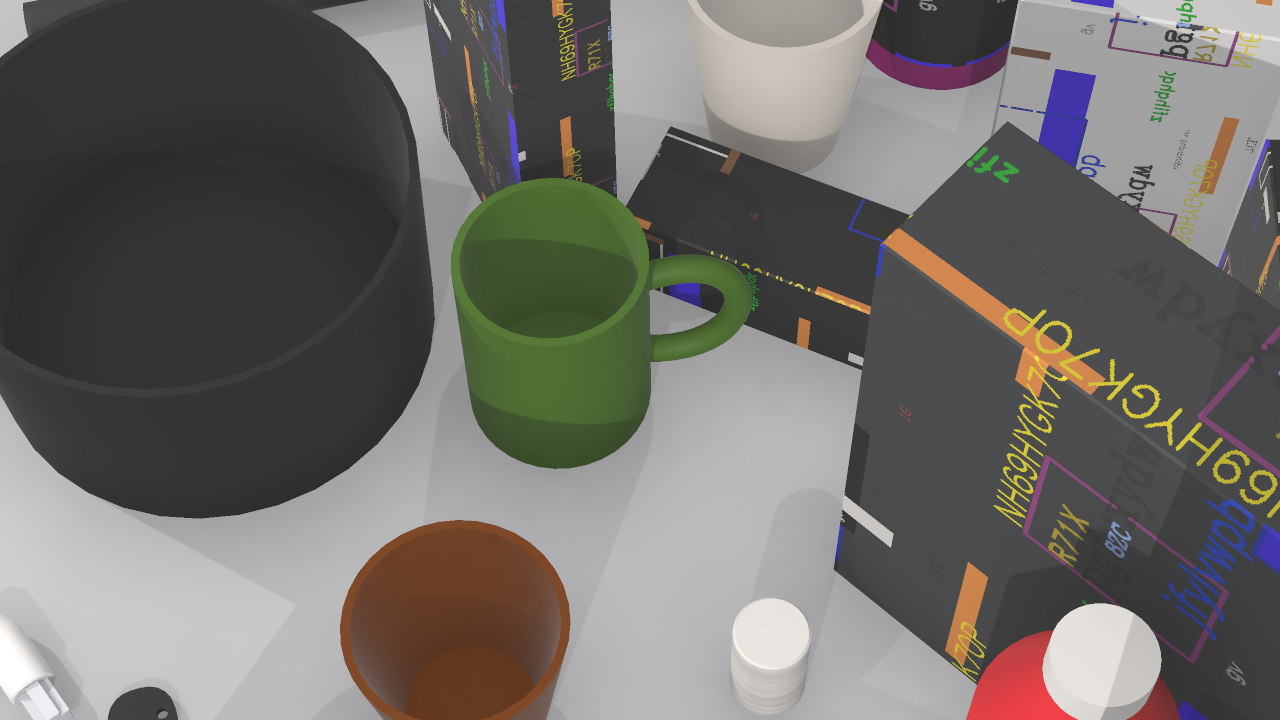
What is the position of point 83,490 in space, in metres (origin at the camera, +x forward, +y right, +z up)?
(0.857, -0.202, -0.047)

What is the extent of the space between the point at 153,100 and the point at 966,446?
0.367 metres

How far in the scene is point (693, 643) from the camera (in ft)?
2.704

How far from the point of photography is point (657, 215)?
2.833ft

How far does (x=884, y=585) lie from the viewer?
2.668 feet

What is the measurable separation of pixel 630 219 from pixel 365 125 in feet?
0.415

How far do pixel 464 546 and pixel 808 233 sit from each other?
18.2 cm

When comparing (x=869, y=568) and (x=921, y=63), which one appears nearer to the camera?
(x=869, y=568)

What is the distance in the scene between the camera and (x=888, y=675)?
0.817 metres

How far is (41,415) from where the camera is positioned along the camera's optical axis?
2.646ft

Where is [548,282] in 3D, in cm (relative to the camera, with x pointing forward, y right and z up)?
(86.9, -3.4, 2.9)

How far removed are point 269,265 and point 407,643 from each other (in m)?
0.178

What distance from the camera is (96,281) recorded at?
0.896 m

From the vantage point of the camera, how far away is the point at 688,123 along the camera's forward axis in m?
0.935

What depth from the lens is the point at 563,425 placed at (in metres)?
0.830

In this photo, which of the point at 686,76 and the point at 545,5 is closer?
the point at 545,5

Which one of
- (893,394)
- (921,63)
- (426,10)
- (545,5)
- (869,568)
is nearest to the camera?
(893,394)
